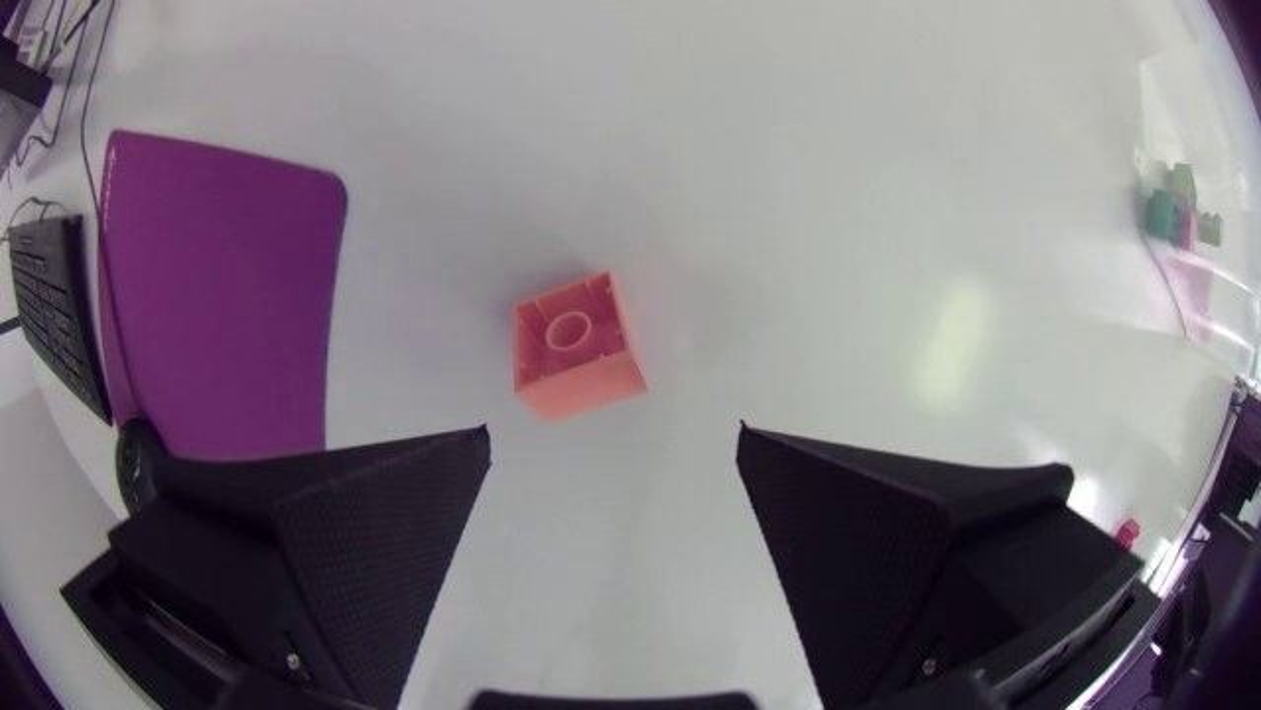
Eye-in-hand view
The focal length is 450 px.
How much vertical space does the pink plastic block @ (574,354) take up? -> 3.5 cm
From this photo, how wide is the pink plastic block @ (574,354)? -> 3.2 cm
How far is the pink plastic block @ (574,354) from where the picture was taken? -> 11.8 cm
